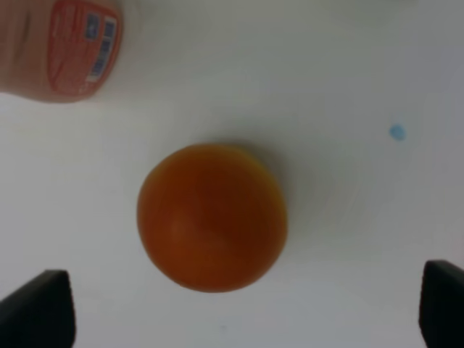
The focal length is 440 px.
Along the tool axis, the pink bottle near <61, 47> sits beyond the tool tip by 3 in.
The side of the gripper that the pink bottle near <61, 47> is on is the left.
